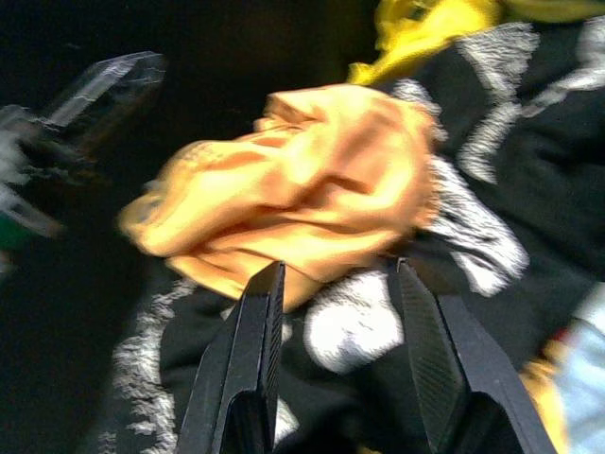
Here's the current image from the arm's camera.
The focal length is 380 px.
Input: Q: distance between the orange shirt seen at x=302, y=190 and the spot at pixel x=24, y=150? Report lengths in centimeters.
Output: about 13.3 centimetres
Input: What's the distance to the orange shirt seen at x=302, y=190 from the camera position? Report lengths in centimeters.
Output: about 17.6 centimetres
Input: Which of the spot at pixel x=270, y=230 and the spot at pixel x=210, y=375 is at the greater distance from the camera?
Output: the spot at pixel x=270, y=230
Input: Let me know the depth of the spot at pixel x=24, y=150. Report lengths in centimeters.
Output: about 18.0 centimetres
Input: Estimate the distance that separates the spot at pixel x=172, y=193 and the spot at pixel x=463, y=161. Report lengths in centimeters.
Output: about 15.3 centimetres
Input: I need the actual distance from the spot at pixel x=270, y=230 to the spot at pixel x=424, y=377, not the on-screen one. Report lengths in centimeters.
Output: about 10.6 centimetres
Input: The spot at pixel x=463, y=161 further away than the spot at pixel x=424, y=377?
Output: yes
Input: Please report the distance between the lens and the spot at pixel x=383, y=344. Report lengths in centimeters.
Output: about 13.0 centimetres
